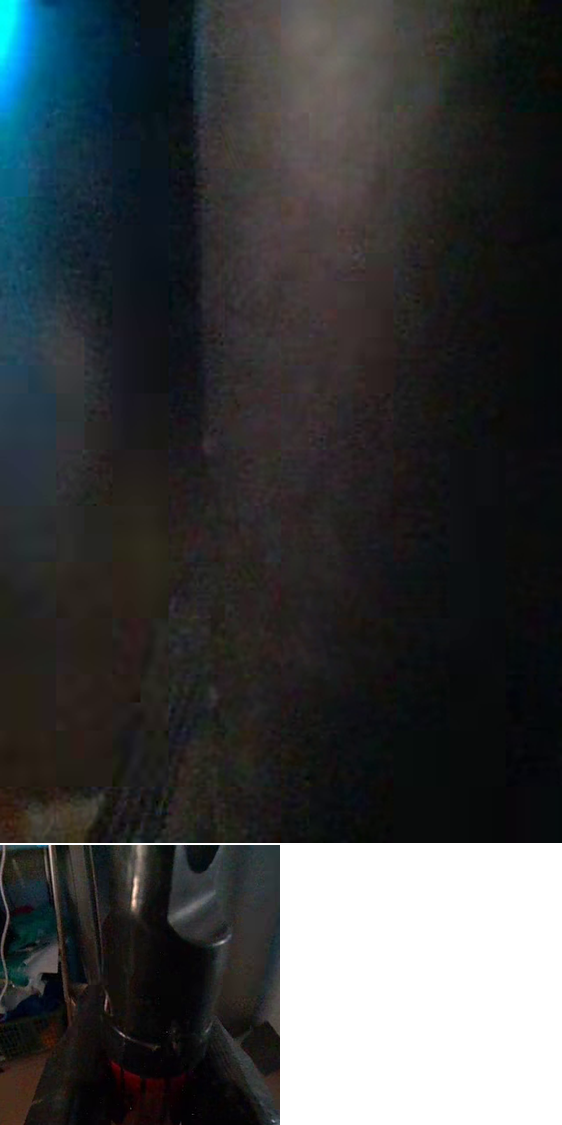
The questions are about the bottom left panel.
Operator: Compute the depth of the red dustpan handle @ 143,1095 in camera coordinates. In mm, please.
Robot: 61 mm
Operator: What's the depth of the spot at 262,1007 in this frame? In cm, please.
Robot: 109.0 cm
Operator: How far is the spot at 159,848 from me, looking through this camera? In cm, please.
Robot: 4.6 cm
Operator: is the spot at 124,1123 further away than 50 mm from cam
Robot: yes
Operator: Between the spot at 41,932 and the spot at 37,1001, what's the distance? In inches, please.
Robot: 10.3 in
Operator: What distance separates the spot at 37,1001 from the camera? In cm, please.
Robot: 97.4 cm
